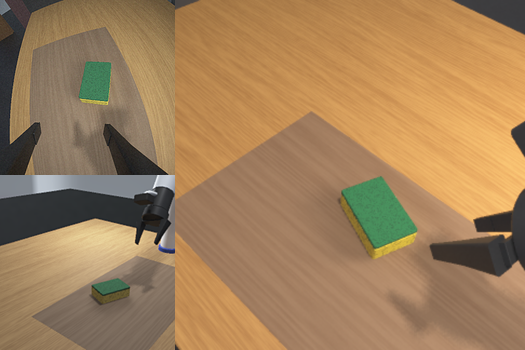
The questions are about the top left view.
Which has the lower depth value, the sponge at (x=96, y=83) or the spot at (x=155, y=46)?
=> The sponge at (x=96, y=83).
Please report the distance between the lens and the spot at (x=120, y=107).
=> 267 mm.
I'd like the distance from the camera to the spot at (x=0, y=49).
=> 1655 mm.
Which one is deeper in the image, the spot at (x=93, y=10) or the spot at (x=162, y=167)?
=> The spot at (x=93, y=10).
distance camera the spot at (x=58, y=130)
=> 266 mm.
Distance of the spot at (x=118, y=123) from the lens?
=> 253 mm.
